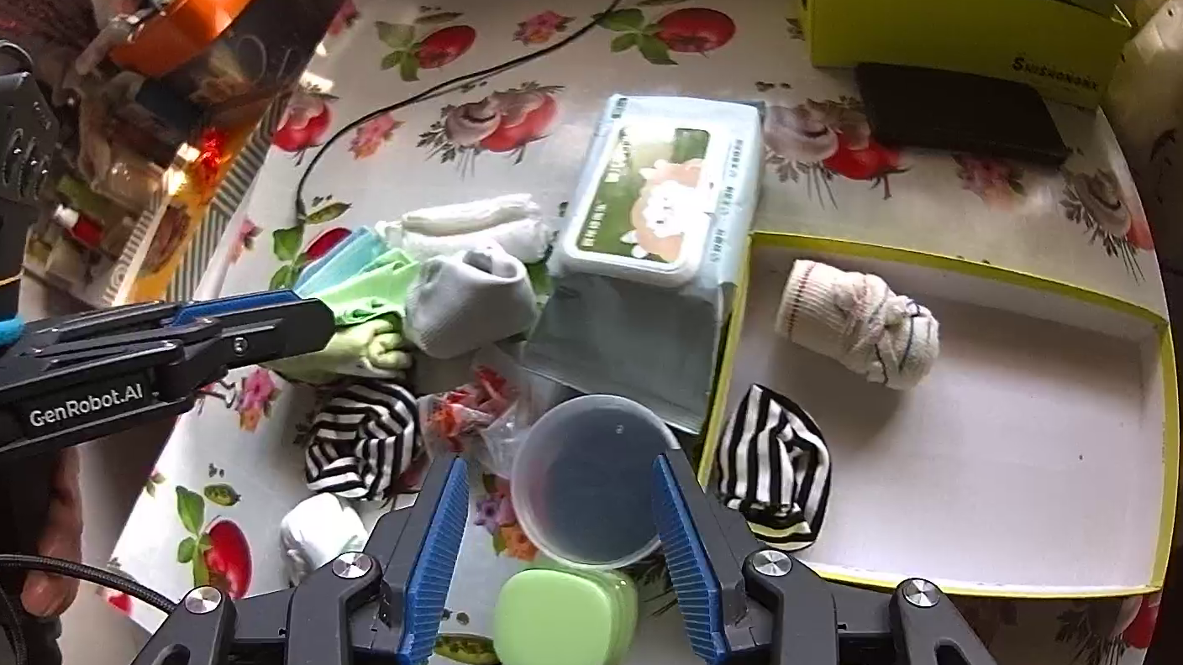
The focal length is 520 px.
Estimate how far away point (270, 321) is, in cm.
15.5
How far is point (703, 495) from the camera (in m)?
0.101
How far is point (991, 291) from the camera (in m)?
0.199
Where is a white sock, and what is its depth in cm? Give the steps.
Position in the image: (470, 301)
Endpoints: (450, 256), (480, 346)
Span in the image = √((480 - 450)² + (346 - 256)²) = 95 px
Actual span ≈ 5.2 cm
Depth = focal length × actual span / span in the image = 520 × 5.2 / 95 = 28.5 cm
